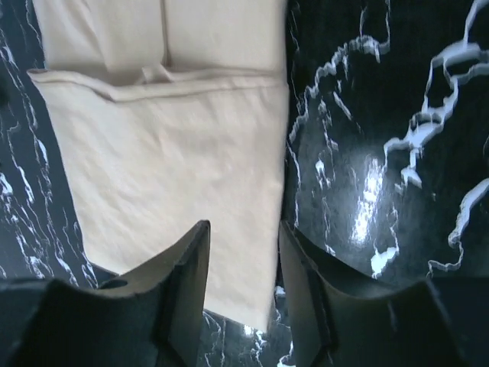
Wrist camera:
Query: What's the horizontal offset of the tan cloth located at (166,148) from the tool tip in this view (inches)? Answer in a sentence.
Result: Relative to the jaws, the side-to-side position of the tan cloth located at (166,148) is 2.5in to the left.
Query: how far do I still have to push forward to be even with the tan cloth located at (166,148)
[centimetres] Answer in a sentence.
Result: The forward offset of the tan cloth located at (166,148) from the gripper's fingertips along the tool axis is 9.9cm.
